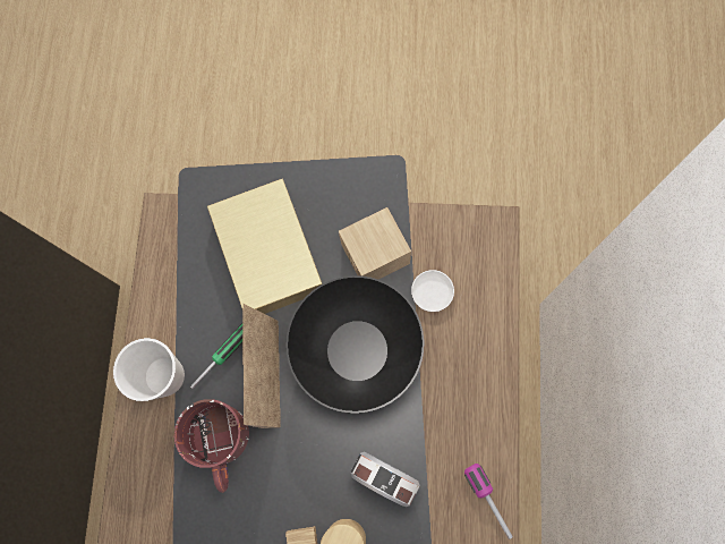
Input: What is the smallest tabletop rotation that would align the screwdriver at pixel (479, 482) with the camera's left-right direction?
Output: approx. 62 deg
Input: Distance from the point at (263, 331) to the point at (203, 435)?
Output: approx. 16.8 cm
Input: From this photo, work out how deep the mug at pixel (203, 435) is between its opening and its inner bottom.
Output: approx. 7.1 cm
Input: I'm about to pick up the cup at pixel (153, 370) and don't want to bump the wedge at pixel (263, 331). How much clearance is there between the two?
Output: approx. 9.5 cm
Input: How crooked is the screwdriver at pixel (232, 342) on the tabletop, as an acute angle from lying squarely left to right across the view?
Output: approx. 48 deg
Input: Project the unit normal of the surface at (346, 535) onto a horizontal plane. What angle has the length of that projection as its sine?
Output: approx. 0 deg
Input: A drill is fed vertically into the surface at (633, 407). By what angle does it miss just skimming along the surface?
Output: approx. 0 deg
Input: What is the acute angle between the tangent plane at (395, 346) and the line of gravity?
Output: approx. 53 deg
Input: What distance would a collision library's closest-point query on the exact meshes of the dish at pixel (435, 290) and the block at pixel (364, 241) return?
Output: approx. 2.3 cm
